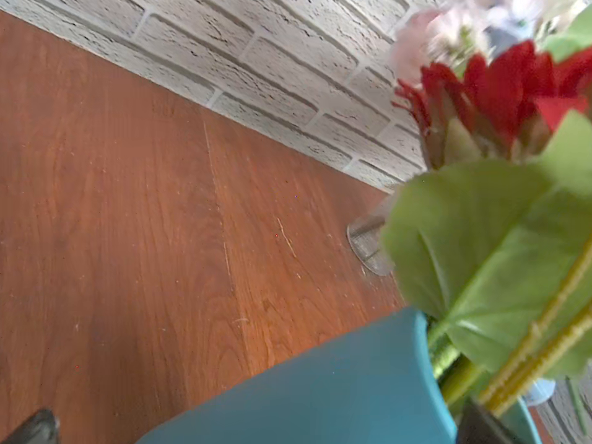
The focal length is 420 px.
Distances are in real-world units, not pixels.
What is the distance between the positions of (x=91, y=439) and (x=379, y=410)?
202 millimetres

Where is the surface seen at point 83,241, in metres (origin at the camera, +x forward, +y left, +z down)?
(0.321, 0.170, 0.014)

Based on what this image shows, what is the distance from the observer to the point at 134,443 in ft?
0.900

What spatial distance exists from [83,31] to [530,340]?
51.4cm

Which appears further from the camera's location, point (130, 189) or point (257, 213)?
point (257, 213)

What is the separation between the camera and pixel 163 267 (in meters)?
0.363

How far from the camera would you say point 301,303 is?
1.530 feet

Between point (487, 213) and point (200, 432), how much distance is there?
0.159 metres

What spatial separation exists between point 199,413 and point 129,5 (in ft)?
1.388

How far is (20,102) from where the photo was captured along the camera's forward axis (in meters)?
0.348

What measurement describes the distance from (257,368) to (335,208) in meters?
0.310

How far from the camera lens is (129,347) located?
0.304m

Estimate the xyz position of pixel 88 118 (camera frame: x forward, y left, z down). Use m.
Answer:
(0.394, 0.208, -0.097)

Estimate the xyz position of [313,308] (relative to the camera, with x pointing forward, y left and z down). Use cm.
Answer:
(47.5, -1.7, 8.8)

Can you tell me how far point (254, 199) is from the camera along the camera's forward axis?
51.3cm

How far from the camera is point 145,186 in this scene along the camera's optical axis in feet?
1.307

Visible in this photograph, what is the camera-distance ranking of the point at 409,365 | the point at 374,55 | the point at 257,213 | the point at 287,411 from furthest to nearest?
the point at 374,55 > the point at 257,213 > the point at 287,411 > the point at 409,365

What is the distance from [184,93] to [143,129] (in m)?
0.140

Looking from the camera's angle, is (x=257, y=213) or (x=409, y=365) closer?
(x=409, y=365)

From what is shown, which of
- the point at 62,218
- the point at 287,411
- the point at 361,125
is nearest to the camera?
the point at 287,411

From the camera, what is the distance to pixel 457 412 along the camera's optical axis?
0.166m

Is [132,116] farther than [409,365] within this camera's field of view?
Yes

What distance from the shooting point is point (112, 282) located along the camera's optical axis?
32.2 cm
